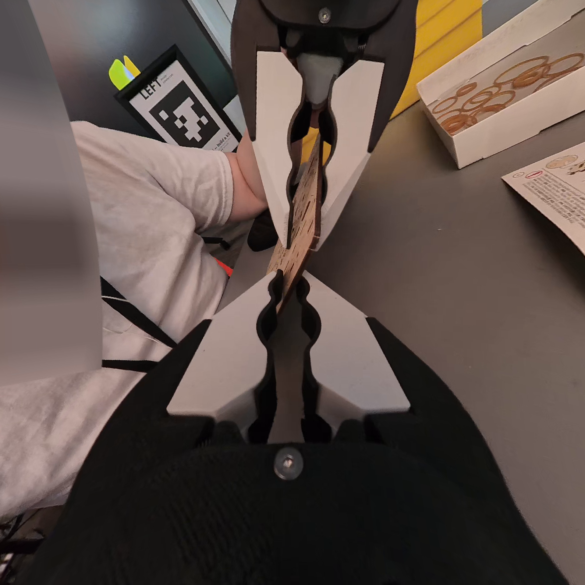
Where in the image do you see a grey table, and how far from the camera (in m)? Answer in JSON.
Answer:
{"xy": [427, 285], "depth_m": 0.181}

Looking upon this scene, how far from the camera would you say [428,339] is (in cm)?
15.8

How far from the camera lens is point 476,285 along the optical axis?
0.160 m

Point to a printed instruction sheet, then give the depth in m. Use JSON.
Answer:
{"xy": [551, 196], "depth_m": 0.156}

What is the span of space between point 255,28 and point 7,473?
36.5 cm

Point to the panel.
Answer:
(303,205)

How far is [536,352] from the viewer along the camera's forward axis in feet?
0.405

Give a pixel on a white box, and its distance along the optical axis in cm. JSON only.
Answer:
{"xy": [494, 139], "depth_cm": 20.9}

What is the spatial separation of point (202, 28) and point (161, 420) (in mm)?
1553

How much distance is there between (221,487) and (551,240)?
0.695ft

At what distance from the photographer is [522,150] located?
203 mm

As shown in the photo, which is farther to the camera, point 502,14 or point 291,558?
point 502,14

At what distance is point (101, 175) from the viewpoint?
0.284m

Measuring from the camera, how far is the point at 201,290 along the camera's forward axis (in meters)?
0.353

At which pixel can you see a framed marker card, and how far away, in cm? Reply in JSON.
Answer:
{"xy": [183, 114], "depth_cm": 74.9}

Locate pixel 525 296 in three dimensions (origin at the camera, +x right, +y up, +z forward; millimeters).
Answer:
(133, -2, 140)

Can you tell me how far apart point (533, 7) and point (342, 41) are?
0.324 meters

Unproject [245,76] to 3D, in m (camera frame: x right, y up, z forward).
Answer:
(-0.025, 0.114, 0.129)

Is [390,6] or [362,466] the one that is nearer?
[362,466]

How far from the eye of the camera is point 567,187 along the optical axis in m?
0.153

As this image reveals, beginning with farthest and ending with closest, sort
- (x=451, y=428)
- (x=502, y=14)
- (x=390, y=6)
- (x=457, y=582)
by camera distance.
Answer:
(x=502, y=14) → (x=390, y=6) → (x=451, y=428) → (x=457, y=582)

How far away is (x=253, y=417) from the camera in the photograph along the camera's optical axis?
0.073 metres
